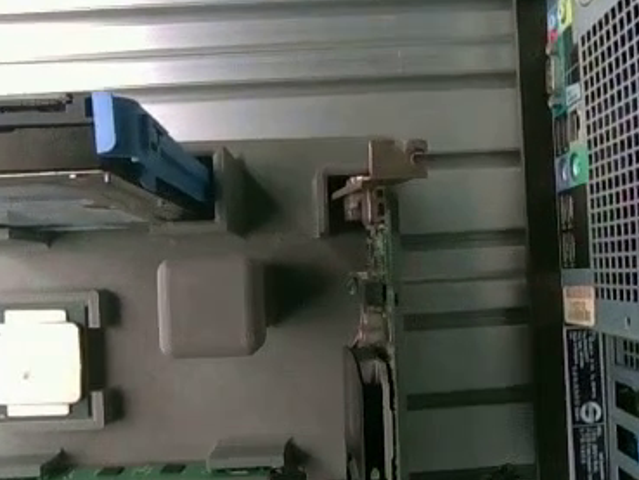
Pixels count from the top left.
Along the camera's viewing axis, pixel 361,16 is 0.347 m out.
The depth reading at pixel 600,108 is 0.270 m.
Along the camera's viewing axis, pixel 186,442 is 0.334 m out.
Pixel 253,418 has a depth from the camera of 0.334 m.
